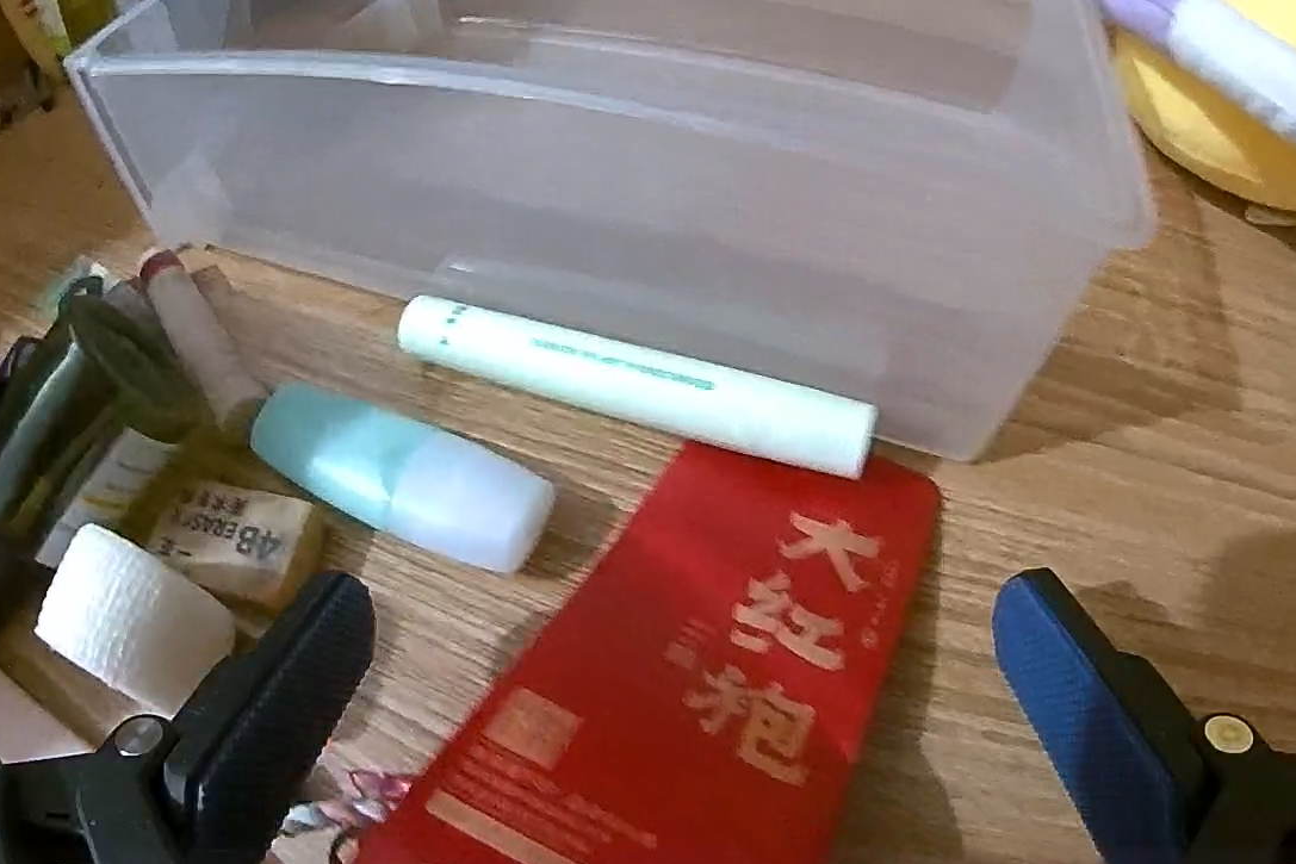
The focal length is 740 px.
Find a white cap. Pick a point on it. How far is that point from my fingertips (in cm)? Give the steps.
Where the fingertips would meet: at (689, 575), depth ≈ 12.9 cm
White cap: at (466, 503), depth ≈ 13.4 cm
Ahead = object depth - fingertip depth = 13.4 - 12.9 = 0.5 cm
Right of the fingertips ≈ -4.2 cm
Down from the fingertips ≈ -1.2 cm
Total distance = sqrt(ahead^2 + right^2 + down^2) = sqrt(0.5^2 + (-4.2)^2 + (-1.2)^2) = 4.4 cm
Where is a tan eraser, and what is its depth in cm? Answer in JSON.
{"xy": [248, 546], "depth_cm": 12.9}
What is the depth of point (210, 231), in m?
0.191
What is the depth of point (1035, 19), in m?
0.200
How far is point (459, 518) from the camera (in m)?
0.133
